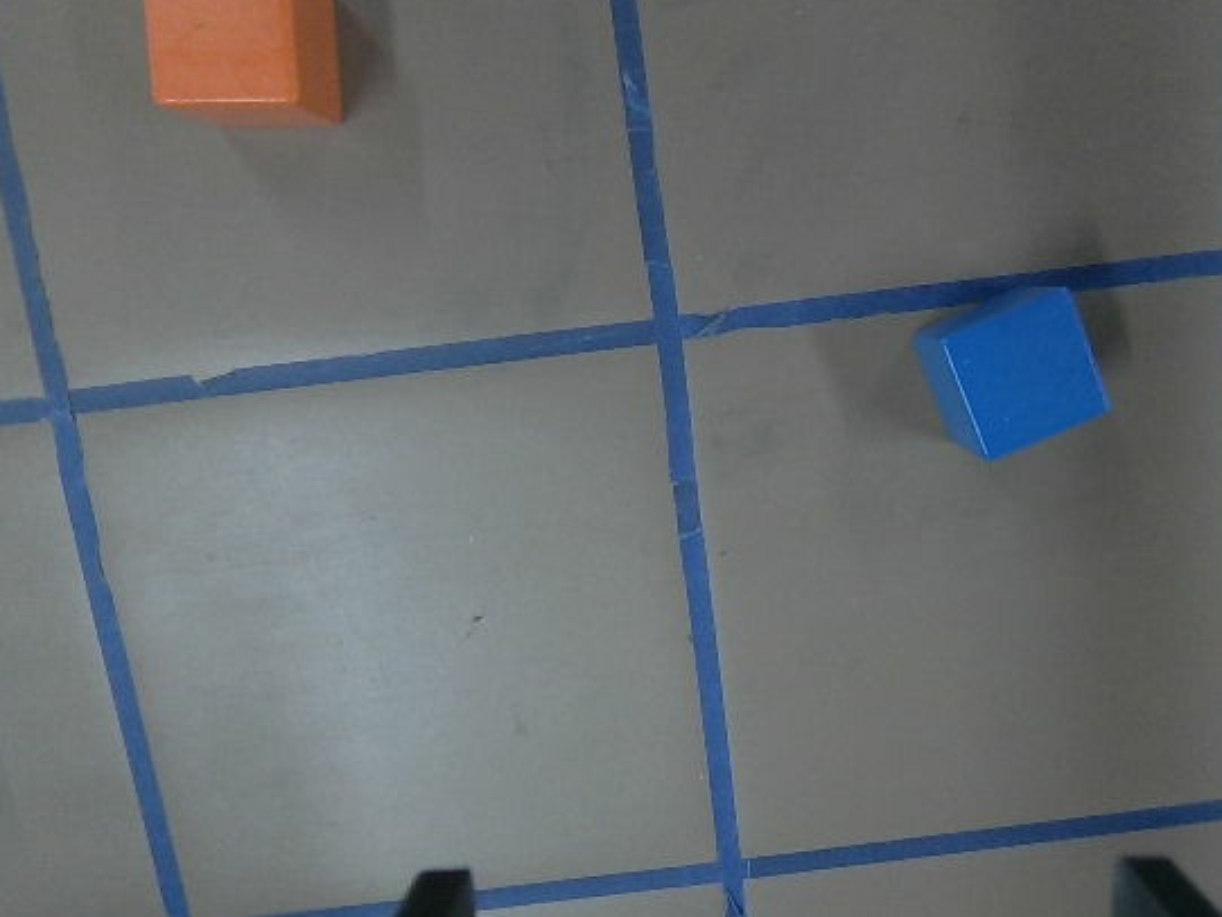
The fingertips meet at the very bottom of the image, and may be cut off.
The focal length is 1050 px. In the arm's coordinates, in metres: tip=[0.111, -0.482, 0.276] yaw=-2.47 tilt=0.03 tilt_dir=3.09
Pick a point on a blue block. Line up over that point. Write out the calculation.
Blue block: at (1013, 373)
Going straight down, the gripper lands at: (723, 557)
Gap right in the picture ≈ 0.103 m
Gap up in the picture ≈ 0.074 m
Picture right, in the arm's axes = (cos(yaw), sin(yaw)) = (cos(-2.47), sin(-2.47)) = (-0.783, -0.622)
Picture up, in the arm's axes = (-sin(yaw), cos(yaw)) = (0.622, -0.783)
Move = gap right × picture right + gap up × picture up = 0.103 × (-0.783, -0.622) + 0.074 × (0.622, -0.783) = (-0.035, -0.122) m
Target = tip + move = (0.111, -0.482) + (-0.035, -0.122) = (0.076, -0.604) m
Distance to move = √((-0.035)² + (-0.122)²) = 0.127 m
Lined up before moving (within 0.02 m)? 0.127 ≥ 0.02, so no
